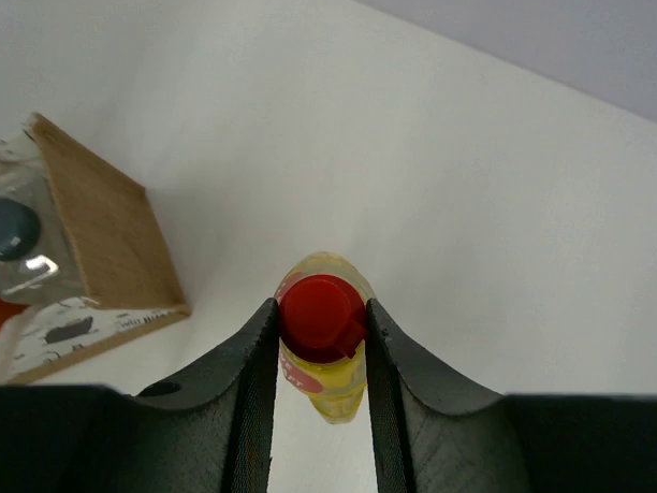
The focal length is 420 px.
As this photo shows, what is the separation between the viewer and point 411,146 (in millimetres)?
448

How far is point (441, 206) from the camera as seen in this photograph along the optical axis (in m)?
0.43

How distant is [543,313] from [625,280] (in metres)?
0.09

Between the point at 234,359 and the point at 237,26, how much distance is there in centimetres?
47.9

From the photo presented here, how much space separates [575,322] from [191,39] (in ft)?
1.67

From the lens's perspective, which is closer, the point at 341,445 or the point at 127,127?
the point at 341,445

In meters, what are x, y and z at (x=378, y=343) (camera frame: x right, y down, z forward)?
(0.014, 0.026, 0.114)

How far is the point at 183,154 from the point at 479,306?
34.3 centimetres

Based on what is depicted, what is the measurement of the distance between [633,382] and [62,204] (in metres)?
0.51

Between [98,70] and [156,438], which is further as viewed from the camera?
[98,70]

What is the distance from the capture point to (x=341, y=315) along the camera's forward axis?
0.13 meters

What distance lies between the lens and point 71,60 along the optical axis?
0.47m

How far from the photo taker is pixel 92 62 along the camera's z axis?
46.7cm

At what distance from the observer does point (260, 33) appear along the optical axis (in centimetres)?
47.5

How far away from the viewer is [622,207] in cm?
43.6

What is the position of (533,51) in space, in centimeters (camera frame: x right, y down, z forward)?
(21.2, -20.2, 43.0)

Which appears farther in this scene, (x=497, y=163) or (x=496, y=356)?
(x=497, y=163)

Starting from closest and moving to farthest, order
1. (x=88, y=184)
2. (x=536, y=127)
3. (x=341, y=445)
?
(x=88, y=184)
(x=341, y=445)
(x=536, y=127)

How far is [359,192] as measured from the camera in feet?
1.44

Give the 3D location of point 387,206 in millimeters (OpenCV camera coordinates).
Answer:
(60, -41, 434)

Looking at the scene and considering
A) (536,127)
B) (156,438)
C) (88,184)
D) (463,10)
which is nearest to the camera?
(156,438)

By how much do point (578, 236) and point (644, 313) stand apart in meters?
0.10

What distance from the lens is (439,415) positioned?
0.177 ft
